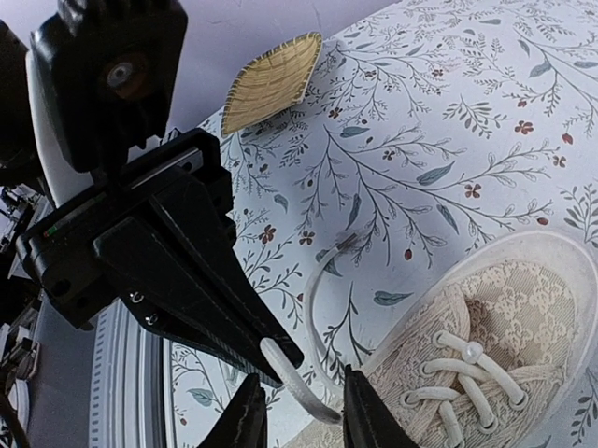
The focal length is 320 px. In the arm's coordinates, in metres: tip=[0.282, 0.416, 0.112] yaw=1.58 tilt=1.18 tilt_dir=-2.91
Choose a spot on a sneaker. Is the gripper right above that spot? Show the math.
Sneaker: at (484, 358)
Going straight down, the gripper lands at: (389, 404)
Offset right in the image ~ 0.058 m
Offset up in the image ~ 0.005 m
Image right, in the arm's axes = (cos(yaw), sin(yaw)) = (cos(1.58), sin(1.58)) = (-0.009, 1.000)
Image up, in the arm's axes = (-sin(yaw), cos(yaw)) = (-1.000, -0.009)
Move = offset right * image right + offset up * image up = 0.058 * (-0.009, 1.000) + 0.005 * (-1.000, -0.009) = (-0.006, 0.058) m
New position = tip + move = (0.282, 0.416) + (-0.006, 0.058) = (0.276, 0.474) m
Length of the move = sqrt((-0.006)**2 + 0.058**2) = 0.058 m
Lined up (within 0.02 m)? 0.058 >= 0.02, so no
